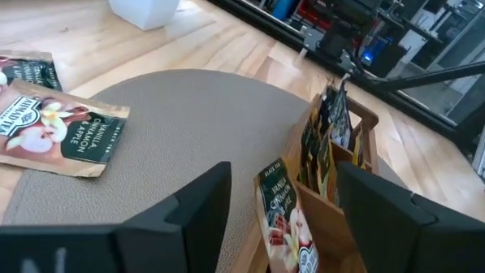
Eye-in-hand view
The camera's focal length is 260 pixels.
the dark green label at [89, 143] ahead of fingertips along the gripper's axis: 62 mm
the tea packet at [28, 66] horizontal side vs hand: left
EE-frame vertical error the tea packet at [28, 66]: 32 mm up
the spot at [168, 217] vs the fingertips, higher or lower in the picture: lower
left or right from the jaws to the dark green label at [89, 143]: left
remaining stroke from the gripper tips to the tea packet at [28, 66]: 108 mm
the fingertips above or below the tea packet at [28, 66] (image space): below
